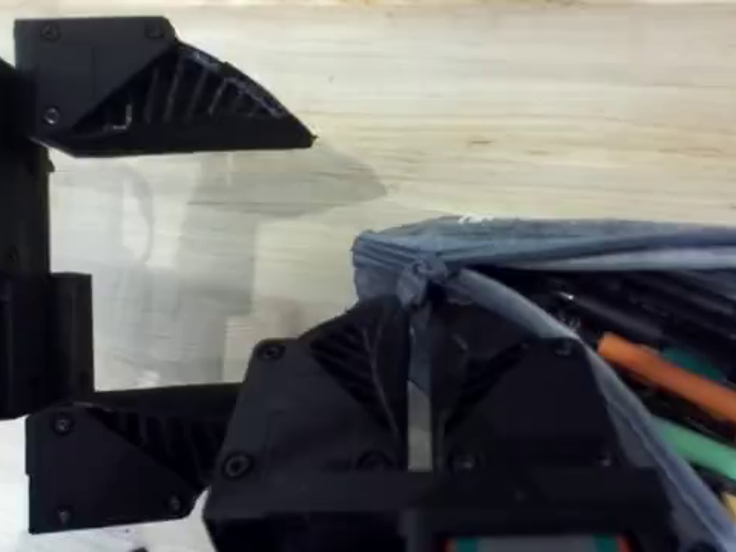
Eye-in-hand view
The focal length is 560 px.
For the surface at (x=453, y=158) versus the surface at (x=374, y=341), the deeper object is the surface at (x=453, y=158).
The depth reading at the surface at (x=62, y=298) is 22 cm.
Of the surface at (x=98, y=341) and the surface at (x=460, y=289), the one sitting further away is the surface at (x=98, y=341).
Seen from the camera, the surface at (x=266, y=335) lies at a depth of 30 cm.
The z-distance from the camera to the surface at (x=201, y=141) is 23 cm.
